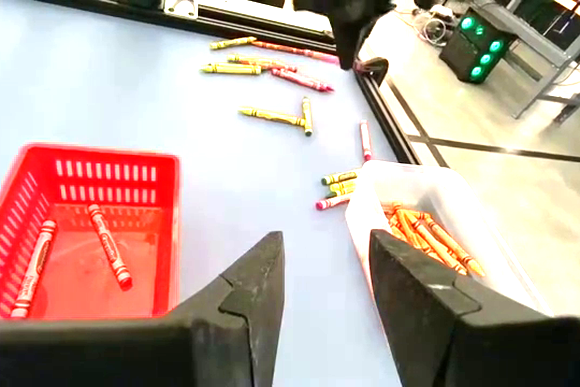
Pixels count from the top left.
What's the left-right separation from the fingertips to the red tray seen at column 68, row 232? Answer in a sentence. With respect to the gripper tips, the lateral displacement of the red tray seen at column 68, row 232 is 19.2 cm left.
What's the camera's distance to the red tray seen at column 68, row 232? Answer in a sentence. The red tray seen at column 68, row 232 appears at a camera distance of 27.8 cm.
